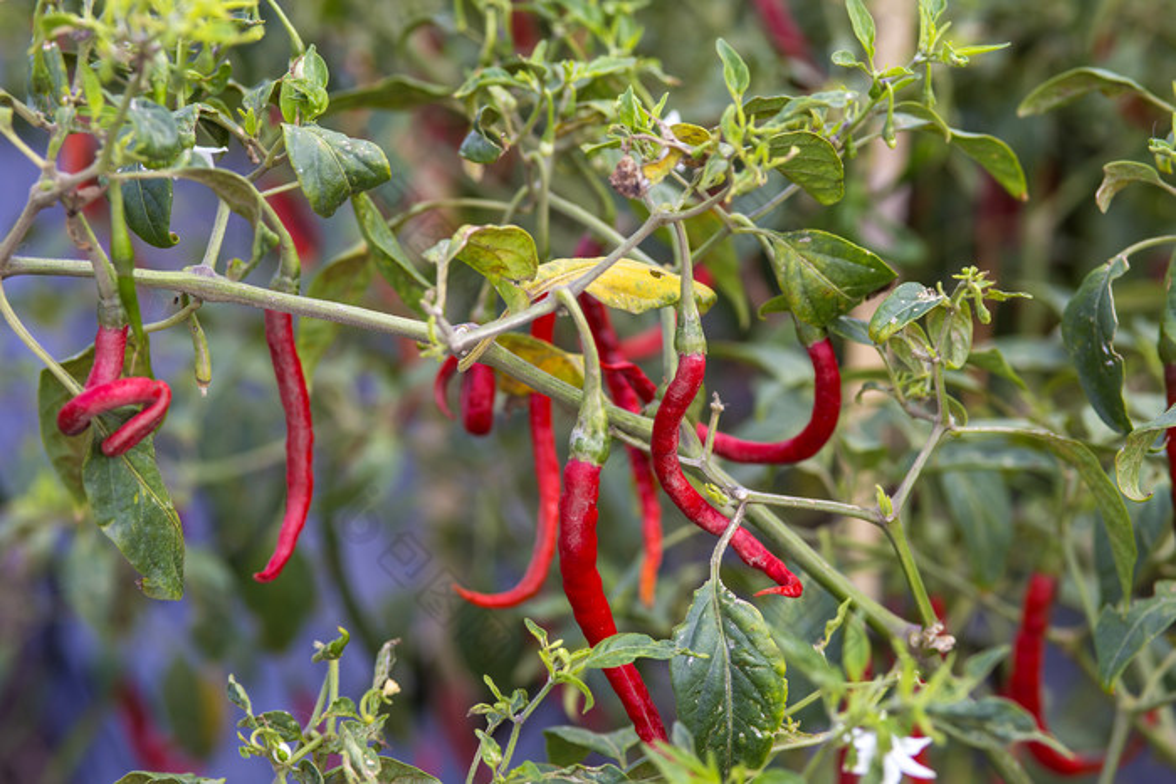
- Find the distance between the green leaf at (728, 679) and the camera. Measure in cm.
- Somewhere near 53.5 centimetres.
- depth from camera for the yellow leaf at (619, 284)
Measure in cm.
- Estimated at 56.4 centimetres.
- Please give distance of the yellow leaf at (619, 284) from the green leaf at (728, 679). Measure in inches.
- My estimate is 5.2 inches.
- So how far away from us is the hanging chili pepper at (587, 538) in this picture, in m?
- It's roughly 0.544 metres from the lens.
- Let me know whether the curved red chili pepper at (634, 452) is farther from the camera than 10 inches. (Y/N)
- Y
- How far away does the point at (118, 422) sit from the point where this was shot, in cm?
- Roughly 55.5 centimetres.
